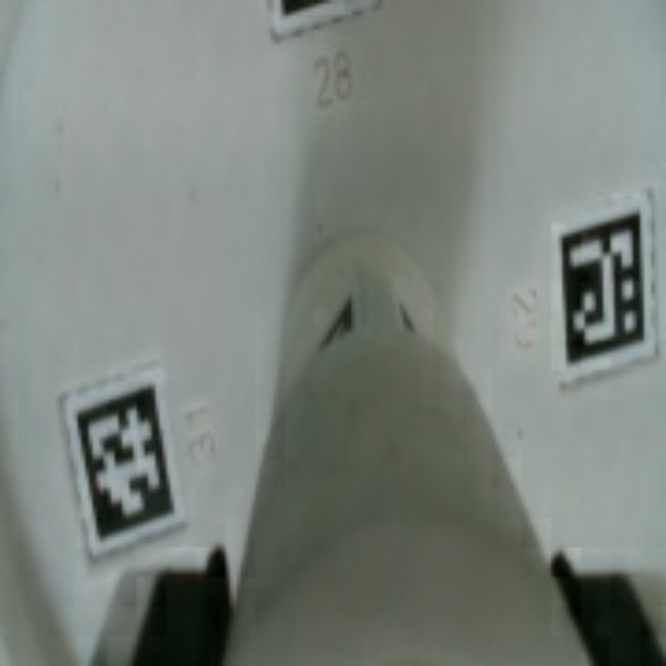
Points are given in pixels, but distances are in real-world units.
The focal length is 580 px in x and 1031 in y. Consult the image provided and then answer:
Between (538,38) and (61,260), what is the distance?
0.399ft

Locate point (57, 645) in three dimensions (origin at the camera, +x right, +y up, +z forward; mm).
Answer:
(-73, -46, 158)

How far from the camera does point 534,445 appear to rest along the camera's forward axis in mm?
156

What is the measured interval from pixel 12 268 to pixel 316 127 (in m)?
0.078

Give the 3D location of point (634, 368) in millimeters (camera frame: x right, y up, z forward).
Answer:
(80, -5, 153)

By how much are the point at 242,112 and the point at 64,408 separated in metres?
0.063

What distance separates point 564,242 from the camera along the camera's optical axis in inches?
5.84

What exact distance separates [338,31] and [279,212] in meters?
0.029

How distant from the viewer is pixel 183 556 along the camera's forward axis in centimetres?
15.9

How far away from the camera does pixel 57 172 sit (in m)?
0.144

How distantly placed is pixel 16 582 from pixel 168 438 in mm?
43

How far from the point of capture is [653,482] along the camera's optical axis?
0.517 feet

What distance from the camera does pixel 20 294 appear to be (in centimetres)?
14.8

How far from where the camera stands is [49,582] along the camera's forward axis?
0.159 m

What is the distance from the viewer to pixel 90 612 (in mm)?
161

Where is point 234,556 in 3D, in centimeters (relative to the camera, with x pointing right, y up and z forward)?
(-2.6, -3.4, 15.9)

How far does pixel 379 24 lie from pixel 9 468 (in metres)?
0.114

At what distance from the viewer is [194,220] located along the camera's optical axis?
0.146 m
